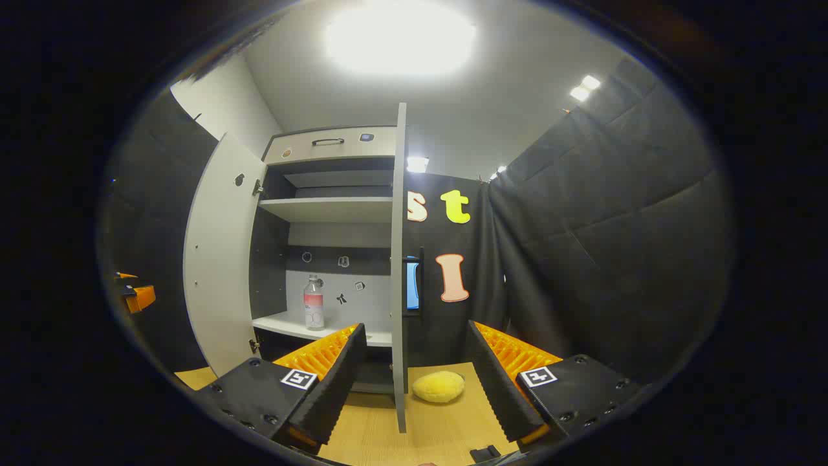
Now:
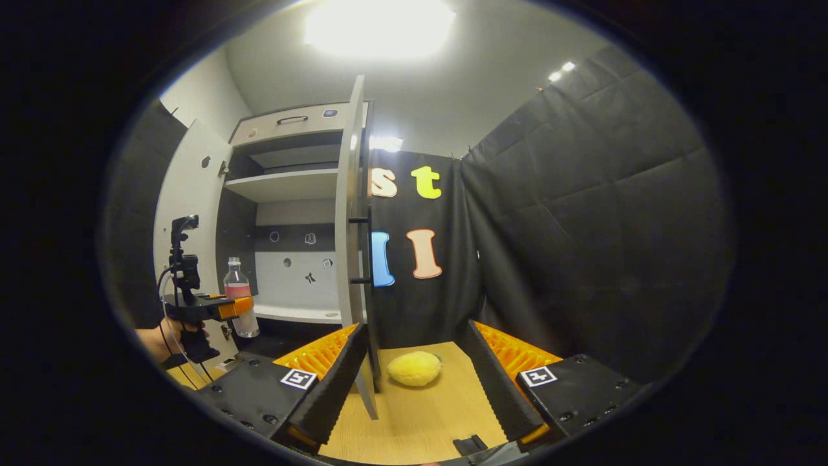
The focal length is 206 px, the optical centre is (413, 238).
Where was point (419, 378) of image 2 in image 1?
[443, 396]
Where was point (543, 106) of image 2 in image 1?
[571, 130]
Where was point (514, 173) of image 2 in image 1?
[542, 199]
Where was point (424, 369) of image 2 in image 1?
[448, 387]
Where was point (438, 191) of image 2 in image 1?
[467, 216]
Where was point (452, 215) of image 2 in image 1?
[480, 240]
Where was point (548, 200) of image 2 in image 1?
[575, 228]
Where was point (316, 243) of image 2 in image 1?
[349, 266]
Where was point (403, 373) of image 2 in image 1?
[428, 391]
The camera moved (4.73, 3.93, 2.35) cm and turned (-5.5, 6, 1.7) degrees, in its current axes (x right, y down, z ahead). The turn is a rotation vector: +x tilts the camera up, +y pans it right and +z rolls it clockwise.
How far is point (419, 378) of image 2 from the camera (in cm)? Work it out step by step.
In image 1: (443, 396)
Lens distortion: too large to triangulate
Estimated depth: about 50.0 cm
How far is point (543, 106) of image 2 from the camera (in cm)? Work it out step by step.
In image 1: (571, 130)
Lens distortion: too large to triangulate
Estimated depth: about 62.4 cm
